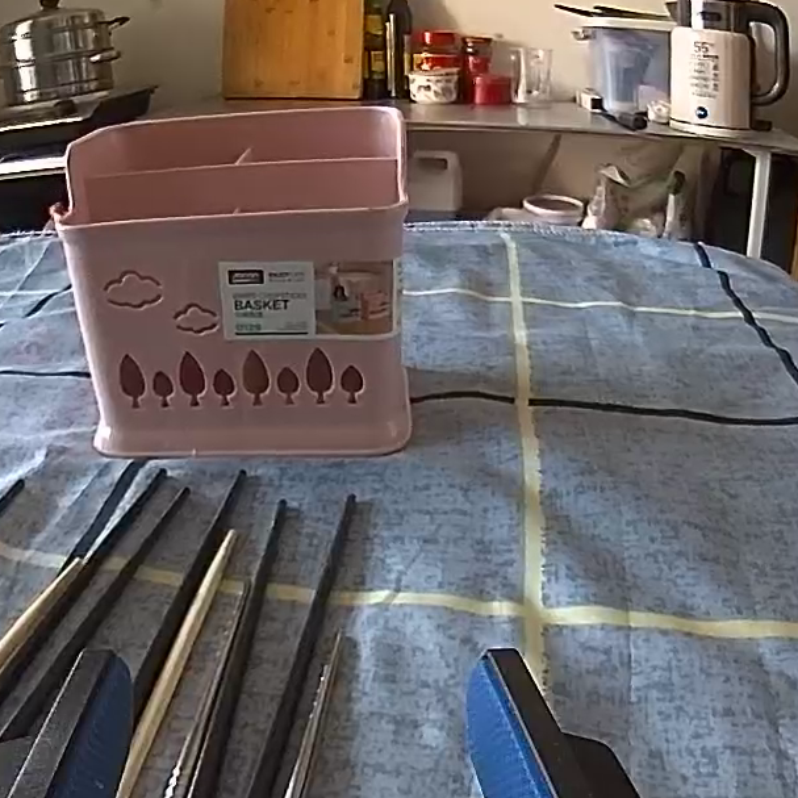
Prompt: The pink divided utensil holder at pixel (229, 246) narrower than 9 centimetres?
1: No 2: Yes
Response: 1

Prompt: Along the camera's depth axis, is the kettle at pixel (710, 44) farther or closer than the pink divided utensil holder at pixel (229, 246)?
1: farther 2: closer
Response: 1

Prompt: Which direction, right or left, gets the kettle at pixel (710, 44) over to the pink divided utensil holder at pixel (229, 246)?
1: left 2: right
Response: 1

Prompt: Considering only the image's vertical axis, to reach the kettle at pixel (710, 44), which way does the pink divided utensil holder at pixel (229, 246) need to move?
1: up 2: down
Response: 1

